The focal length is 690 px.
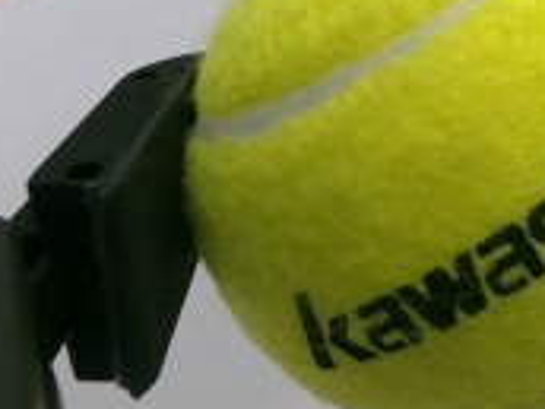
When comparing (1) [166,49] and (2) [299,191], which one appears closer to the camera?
(2) [299,191]

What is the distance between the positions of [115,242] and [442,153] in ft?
0.12

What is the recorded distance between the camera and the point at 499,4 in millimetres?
54

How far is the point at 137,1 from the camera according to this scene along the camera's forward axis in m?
0.40

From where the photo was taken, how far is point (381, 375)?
64 millimetres

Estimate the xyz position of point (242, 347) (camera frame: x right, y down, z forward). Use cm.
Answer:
(-1.0, 5.2, 26.3)

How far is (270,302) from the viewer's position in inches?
2.64

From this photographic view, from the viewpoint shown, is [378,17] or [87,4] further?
[87,4]

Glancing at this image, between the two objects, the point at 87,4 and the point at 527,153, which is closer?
the point at 527,153

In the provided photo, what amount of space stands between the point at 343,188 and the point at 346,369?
0.062 feet

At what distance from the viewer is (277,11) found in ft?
0.21

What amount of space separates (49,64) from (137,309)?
30.7 centimetres

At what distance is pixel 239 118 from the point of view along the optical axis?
0.216 ft

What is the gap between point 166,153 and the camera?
0.09m

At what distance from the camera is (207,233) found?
0.07 m

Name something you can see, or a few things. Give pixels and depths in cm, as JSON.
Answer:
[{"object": "fuzzy yellow tennis ball", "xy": [454, 153], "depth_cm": 5.3}]

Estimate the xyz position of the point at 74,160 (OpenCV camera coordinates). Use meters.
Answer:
(-0.021, -0.005, 0.078)

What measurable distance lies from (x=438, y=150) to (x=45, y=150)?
0.29 meters
